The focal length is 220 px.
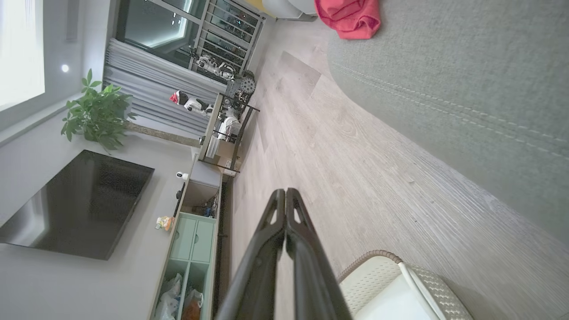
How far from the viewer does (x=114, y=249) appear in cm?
183.1

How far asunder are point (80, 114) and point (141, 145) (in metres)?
0.95

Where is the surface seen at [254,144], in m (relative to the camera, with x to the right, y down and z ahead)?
(-0.296, -0.160, 2.263)

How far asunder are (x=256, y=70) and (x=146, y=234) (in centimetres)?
269.6

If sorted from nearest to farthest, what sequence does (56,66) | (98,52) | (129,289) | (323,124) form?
(323,124) → (129,289) → (56,66) → (98,52)

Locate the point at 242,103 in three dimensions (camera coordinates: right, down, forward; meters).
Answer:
(-0.642, -0.883, 3.469)

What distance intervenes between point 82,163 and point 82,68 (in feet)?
6.79

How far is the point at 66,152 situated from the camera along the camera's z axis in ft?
8.41

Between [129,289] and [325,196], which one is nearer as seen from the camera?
[325,196]

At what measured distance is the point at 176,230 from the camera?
182.5 centimetres

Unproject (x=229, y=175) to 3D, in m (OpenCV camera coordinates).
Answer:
(-0.719, 0.206, 2.921)

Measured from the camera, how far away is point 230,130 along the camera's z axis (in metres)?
3.07

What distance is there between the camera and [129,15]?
11.541ft

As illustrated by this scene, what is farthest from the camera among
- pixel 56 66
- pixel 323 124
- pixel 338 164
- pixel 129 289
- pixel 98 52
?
pixel 98 52

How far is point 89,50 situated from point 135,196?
2795 mm

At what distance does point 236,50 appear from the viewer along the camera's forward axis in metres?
3.82

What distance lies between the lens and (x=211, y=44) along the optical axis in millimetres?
3750

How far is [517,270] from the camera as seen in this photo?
1.146 feet

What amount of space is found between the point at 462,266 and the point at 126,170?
3.06 m

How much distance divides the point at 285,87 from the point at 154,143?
230.7 centimetres

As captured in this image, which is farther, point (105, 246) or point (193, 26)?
point (193, 26)

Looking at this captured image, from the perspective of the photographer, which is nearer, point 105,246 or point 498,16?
point 498,16

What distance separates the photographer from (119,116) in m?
3.28
